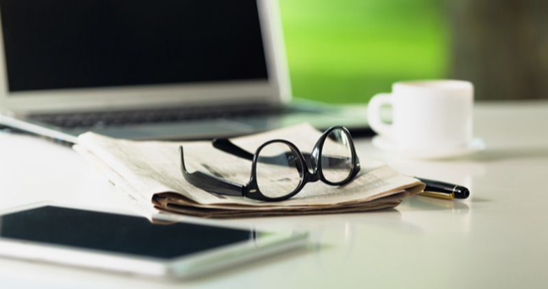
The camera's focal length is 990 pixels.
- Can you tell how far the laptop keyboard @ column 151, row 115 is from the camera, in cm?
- 114.6 cm, roughly.
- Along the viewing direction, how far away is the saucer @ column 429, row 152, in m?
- Depth: 0.946 m.
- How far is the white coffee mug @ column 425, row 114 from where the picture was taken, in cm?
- I'd estimate 96.5 cm.
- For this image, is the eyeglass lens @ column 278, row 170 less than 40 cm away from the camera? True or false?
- False
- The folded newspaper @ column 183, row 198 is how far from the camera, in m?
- Approximately 0.699 m.
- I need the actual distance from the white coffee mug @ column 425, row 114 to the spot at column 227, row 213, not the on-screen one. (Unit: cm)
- About 32.5 cm apart.
